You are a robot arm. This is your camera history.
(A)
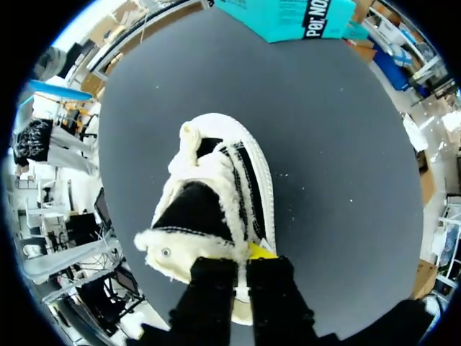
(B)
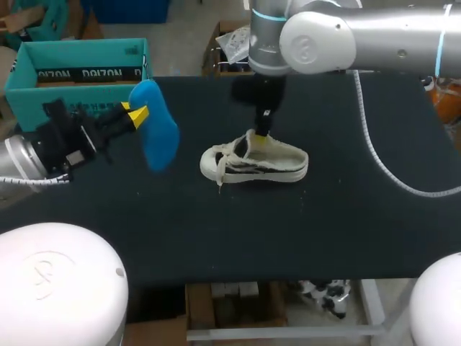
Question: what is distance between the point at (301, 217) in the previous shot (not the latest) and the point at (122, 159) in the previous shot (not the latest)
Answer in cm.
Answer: 33.7

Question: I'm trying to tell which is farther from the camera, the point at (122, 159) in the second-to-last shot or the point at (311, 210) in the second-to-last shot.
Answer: point at (122, 159) in the second-to-last shot

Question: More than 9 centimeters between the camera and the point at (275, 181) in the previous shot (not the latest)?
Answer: Yes

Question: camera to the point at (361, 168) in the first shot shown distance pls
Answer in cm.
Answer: 17.9

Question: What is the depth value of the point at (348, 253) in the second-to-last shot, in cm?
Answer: 17.8

